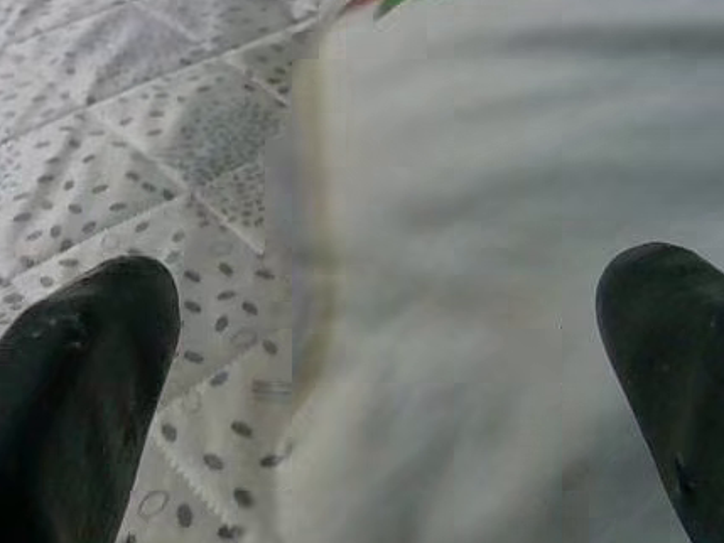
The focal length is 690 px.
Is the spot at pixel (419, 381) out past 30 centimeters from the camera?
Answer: no
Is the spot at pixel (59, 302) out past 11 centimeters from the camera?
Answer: no
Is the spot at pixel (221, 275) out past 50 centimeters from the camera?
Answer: no
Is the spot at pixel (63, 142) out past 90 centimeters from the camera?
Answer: no
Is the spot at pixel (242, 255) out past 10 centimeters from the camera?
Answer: yes
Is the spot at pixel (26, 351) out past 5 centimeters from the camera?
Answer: yes
